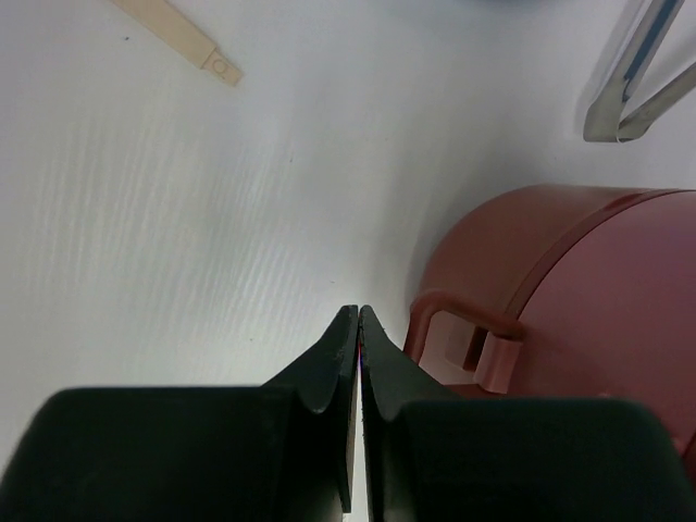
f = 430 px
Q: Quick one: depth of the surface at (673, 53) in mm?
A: I'd say 244 millimetres.
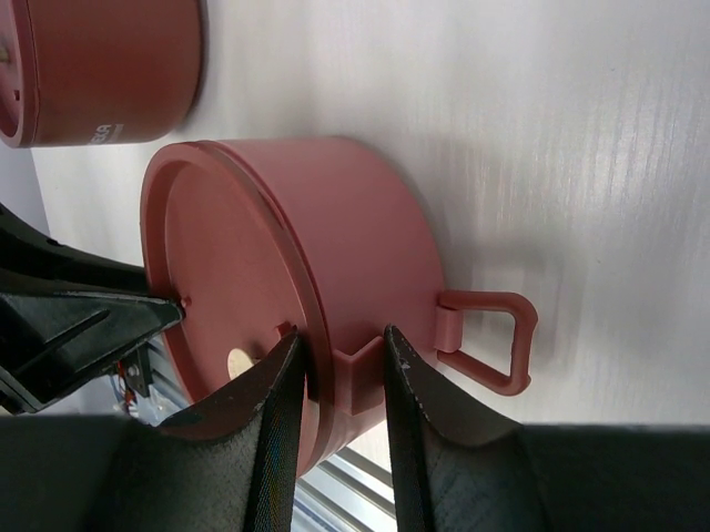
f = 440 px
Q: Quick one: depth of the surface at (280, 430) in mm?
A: I'd say 76 millimetres.
